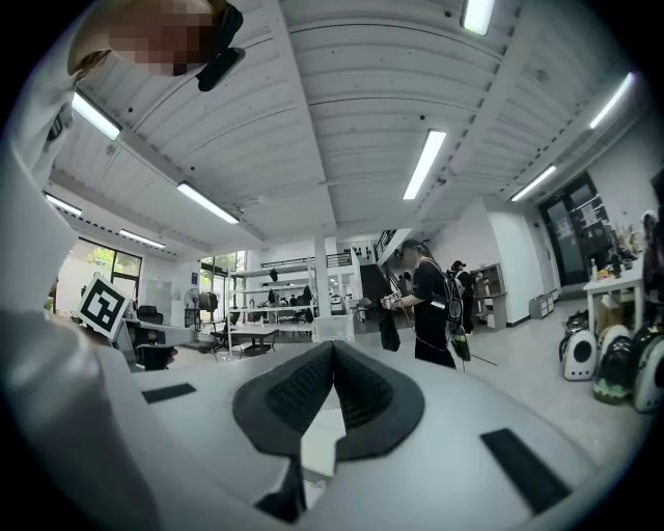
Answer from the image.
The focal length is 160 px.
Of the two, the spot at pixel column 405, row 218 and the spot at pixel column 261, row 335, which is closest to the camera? The spot at pixel column 261, row 335 is nearer the lens.
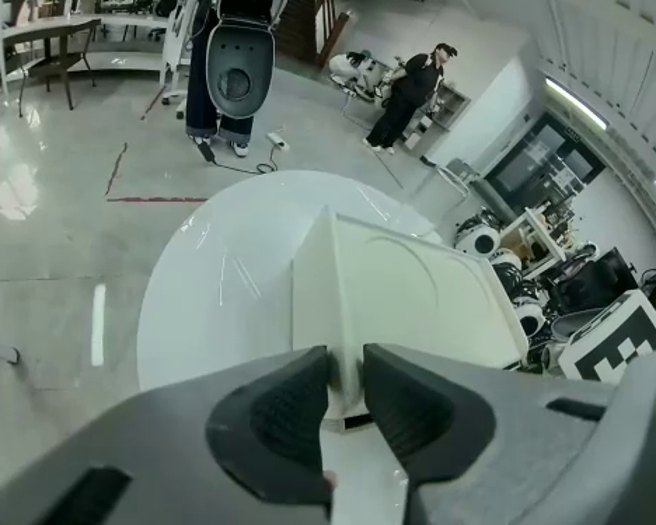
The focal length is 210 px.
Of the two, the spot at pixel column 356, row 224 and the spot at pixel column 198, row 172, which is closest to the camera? The spot at pixel column 356, row 224 is nearer the lens.
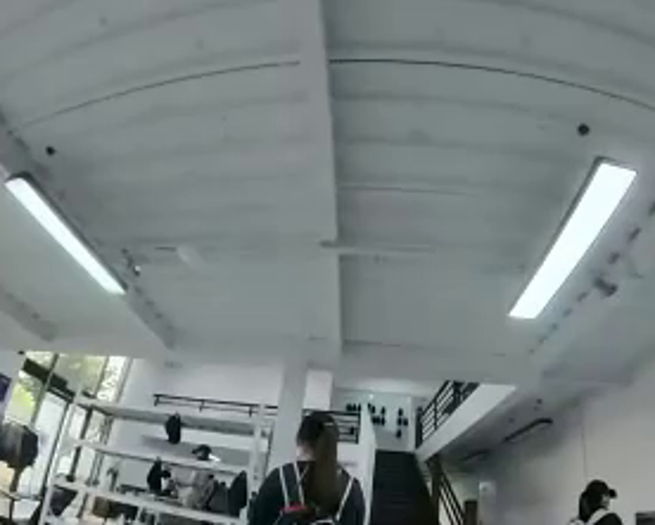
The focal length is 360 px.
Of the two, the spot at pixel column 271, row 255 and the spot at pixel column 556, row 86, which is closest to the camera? The spot at pixel column 556, row 86 is nearer the lens.
